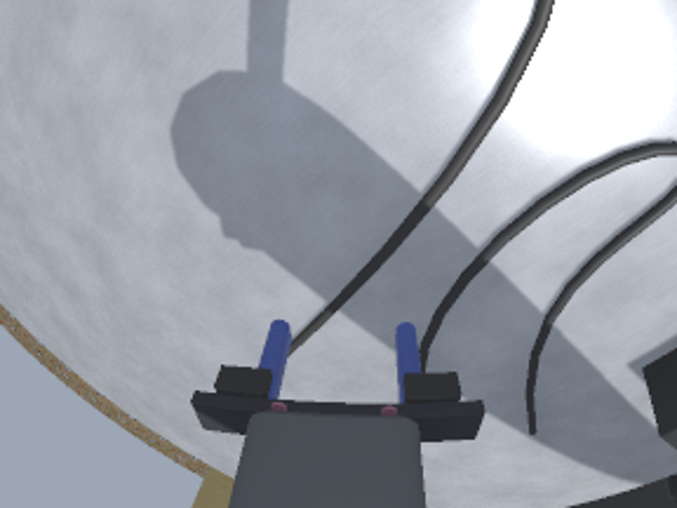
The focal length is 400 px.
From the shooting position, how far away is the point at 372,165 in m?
0.158

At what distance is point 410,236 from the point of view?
17.5 centimetres

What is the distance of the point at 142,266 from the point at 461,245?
7.93 inches

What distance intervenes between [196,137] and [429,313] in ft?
0.477

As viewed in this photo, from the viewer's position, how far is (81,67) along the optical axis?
0.160 meters

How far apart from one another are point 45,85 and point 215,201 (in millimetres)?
131

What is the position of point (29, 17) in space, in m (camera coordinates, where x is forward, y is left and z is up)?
(0.146, 0.178, 0.126)

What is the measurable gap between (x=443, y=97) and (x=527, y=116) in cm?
3.2

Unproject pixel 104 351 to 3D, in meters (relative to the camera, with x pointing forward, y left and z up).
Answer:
(0.363, 0.248, -0.105)

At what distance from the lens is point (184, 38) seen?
141 millimetres

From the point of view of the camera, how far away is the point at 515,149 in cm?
13.7

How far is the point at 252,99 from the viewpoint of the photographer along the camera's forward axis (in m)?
0.152

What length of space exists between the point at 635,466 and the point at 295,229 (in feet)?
1.321

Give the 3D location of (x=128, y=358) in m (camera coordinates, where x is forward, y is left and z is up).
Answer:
(0.352, 0.211, -0.106)

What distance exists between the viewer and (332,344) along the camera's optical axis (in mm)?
240

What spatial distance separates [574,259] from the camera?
0.159m

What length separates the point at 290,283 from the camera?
21.4 cm
